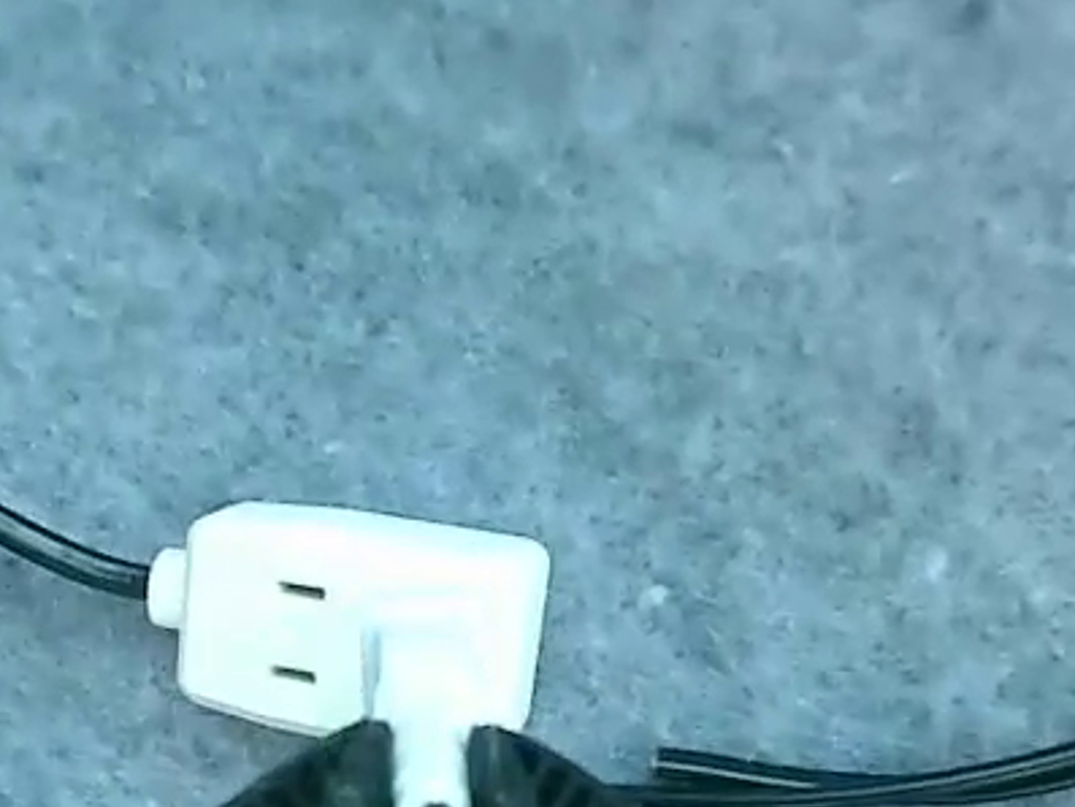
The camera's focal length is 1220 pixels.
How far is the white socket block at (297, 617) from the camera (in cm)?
17.9
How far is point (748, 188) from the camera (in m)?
0.164
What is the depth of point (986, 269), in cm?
16.0
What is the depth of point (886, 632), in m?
0.170
